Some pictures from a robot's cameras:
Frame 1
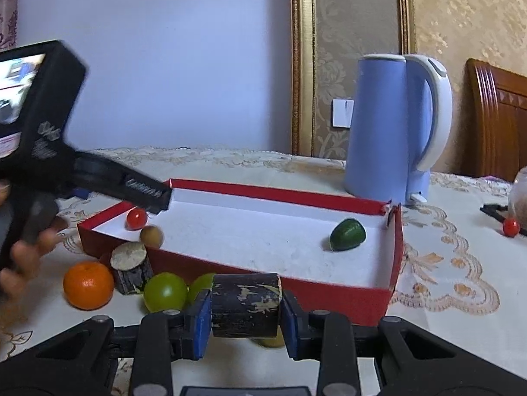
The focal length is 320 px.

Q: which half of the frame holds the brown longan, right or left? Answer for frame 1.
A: Left
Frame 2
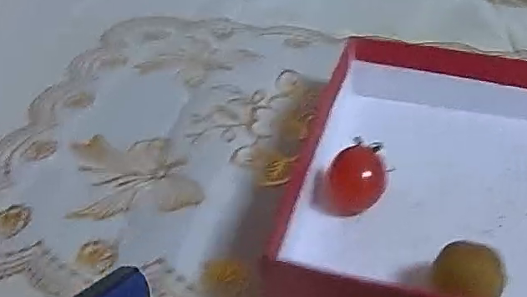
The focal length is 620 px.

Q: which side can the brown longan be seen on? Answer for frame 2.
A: Right
